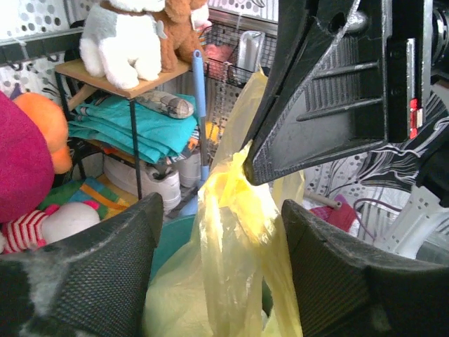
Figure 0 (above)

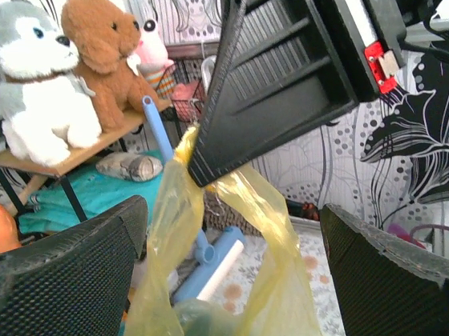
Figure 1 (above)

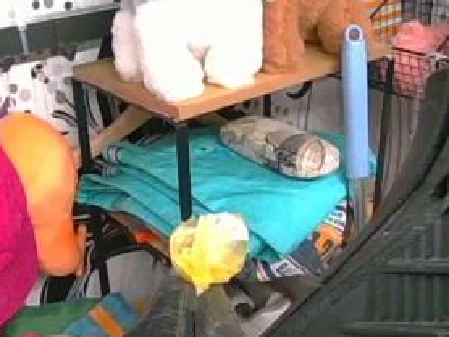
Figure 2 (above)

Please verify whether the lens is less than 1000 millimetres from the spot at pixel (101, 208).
yes
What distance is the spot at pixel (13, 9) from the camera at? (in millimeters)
674 millimetres
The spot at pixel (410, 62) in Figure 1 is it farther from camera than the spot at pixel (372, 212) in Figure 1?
no
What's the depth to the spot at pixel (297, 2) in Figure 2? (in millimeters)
634 millimetres
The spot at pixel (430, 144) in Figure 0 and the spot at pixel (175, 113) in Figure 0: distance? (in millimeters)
677 millimetres
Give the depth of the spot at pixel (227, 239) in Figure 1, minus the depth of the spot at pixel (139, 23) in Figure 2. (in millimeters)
158 millimetres
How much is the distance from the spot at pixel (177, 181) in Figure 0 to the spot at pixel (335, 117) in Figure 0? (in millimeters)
593 millimetres
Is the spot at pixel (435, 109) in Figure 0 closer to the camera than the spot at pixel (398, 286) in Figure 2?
no
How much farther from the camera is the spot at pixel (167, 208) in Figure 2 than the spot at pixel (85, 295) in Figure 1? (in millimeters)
541 millimetres
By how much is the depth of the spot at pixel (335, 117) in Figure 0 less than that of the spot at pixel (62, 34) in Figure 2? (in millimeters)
557 millimetres
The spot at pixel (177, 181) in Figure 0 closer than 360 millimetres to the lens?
no
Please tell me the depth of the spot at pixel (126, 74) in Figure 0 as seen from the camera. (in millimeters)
503 millimetres
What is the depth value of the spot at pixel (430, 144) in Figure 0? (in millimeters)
726 millimetres
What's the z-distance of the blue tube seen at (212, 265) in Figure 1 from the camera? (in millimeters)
675 millimetres
